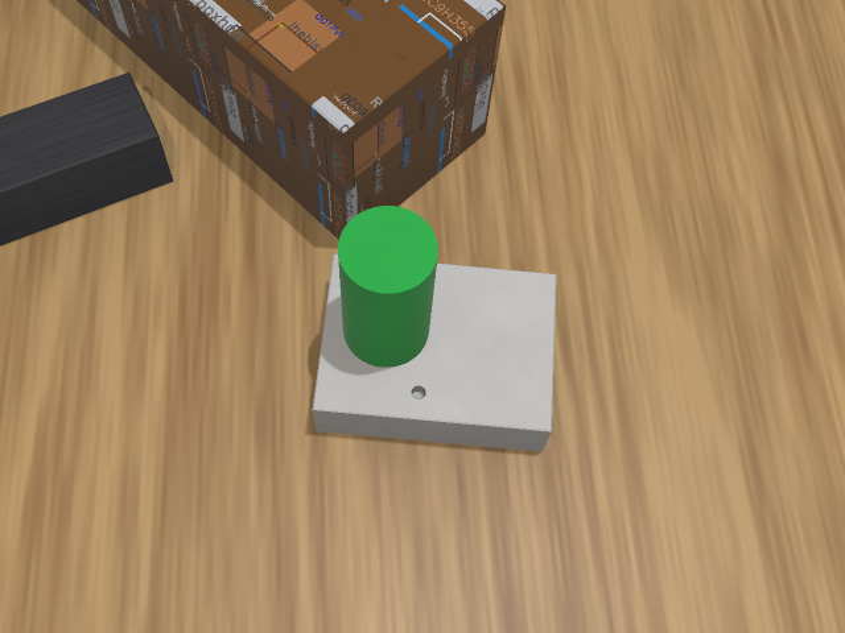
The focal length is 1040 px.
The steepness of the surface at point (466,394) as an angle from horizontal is 0°.
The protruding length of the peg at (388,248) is 59 millimetres.
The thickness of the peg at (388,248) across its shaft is 31 millimetres.
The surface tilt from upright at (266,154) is 0°.
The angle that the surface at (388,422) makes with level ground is 89°.
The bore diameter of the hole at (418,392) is 5 millimetres.
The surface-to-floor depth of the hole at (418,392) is 6 millimetres.
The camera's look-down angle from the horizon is 65°.
